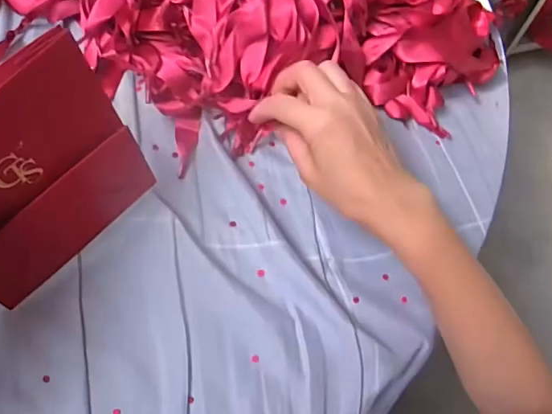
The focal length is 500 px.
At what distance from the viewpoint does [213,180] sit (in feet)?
1.25

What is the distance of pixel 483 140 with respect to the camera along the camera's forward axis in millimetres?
470

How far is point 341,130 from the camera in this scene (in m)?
0.32

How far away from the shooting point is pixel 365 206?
0.33 m

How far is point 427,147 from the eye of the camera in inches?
17.63

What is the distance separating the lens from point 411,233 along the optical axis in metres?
0.33

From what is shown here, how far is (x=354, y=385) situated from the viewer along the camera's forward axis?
335 millimetres

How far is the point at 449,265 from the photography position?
1.059ft
